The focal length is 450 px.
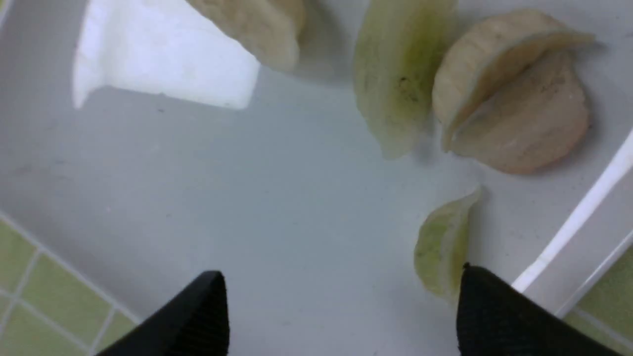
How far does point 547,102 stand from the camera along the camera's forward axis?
0.485 feet

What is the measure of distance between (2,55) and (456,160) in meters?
0.181

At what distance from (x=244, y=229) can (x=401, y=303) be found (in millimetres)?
70

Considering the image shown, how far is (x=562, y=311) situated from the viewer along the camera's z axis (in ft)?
0.515

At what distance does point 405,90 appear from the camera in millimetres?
146

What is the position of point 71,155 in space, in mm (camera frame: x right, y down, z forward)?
(-109, -13, 194)

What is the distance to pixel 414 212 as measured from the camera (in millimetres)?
169

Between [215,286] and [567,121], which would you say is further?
[567,121]

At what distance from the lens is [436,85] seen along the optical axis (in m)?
0.142

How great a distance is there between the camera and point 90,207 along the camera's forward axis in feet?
0.644

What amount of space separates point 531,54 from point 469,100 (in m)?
0.024

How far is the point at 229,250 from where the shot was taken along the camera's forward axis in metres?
0.188

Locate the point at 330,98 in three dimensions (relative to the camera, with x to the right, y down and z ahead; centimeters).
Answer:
(0.1, -3.3, 16.8)

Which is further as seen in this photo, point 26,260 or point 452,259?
point 26,260

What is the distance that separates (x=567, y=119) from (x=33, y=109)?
0.675ft

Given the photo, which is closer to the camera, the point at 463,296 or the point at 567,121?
the point at 463,296

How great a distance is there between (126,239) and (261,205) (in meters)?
0.064

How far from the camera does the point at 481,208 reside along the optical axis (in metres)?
0.164

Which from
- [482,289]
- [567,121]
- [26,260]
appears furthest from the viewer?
[26,260]

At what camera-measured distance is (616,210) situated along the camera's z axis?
0.499 ft

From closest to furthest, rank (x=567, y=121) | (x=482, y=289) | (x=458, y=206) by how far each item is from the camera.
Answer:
(x=482, y=289) < (x=567, y=121) < (x=458, y=206)

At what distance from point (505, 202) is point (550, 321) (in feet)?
0.265

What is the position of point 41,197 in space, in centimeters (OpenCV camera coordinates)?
(-12.4, 0.5, 19.7)
